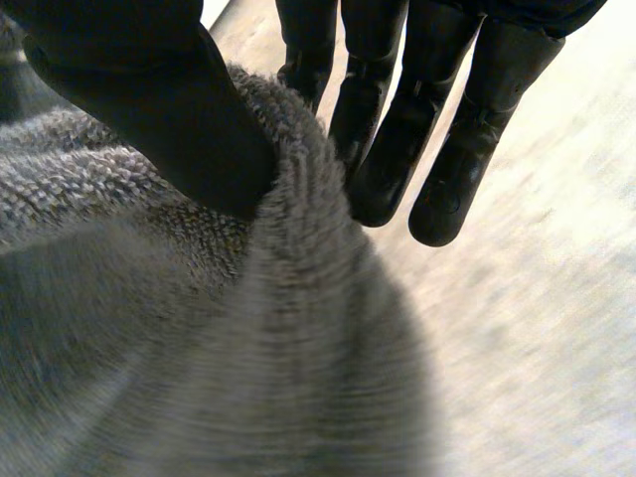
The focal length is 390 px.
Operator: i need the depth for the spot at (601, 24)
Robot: The depth is 59.1 cm.
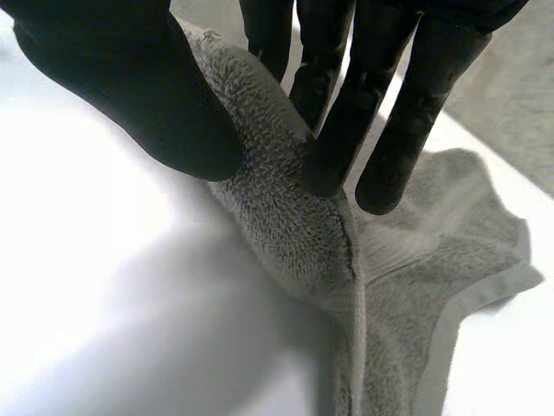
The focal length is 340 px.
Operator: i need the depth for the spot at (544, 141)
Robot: The depth is 55.6 cm.
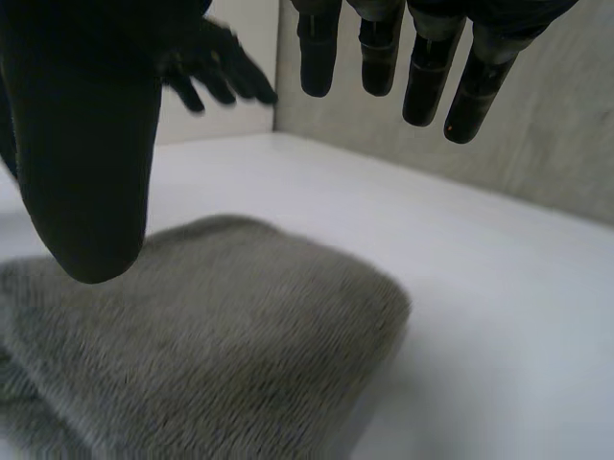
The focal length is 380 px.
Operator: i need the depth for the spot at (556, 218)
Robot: The depth is 56.9 cm.
